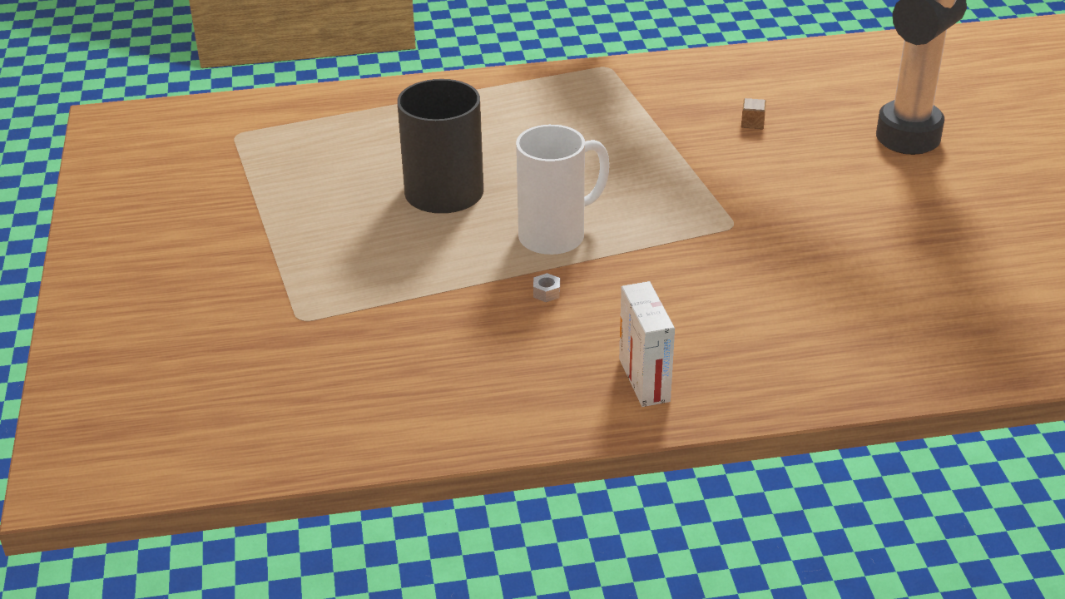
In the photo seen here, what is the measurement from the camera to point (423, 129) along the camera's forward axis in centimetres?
148.7

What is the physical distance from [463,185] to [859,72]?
1.805ft

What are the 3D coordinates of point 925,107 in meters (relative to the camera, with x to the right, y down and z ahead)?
(0.433, -0.211, 1.606)

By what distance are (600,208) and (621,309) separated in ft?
0.849

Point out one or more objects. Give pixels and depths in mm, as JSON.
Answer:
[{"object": "nut", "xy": [546, 287], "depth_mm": 1423}, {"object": "cube", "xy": [753, 113], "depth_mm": 1663}]

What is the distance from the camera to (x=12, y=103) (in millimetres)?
3600

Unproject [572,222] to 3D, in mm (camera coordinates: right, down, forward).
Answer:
(41, -78, 1473)

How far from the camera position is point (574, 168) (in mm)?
1434

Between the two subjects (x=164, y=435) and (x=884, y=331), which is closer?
(x=164, y=435)

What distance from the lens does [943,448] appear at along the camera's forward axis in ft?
8.518

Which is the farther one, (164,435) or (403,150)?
(403,150)

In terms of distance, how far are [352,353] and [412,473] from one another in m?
0.173

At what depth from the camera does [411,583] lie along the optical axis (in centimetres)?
236.5

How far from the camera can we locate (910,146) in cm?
161.7

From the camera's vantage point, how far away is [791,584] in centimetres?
235.3

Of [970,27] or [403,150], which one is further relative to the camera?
[970,27]

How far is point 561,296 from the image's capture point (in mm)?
1433

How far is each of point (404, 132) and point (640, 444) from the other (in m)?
0.445
